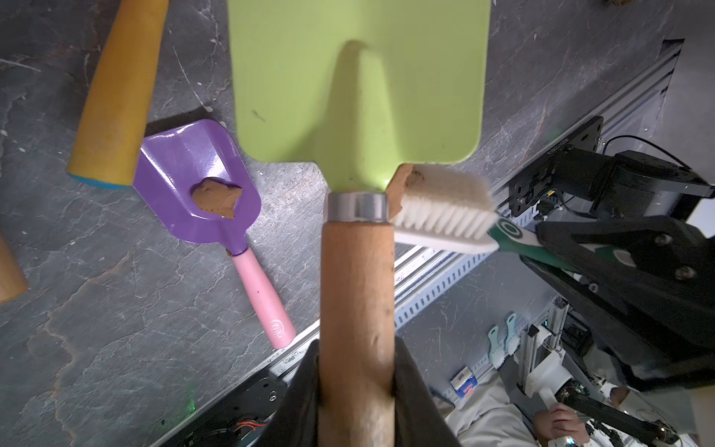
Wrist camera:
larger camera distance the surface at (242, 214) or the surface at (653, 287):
The surface at (242, 214)
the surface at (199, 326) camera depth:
242 mm
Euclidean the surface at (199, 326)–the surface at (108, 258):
96 mm
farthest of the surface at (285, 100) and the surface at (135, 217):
The surface at (135, 217)
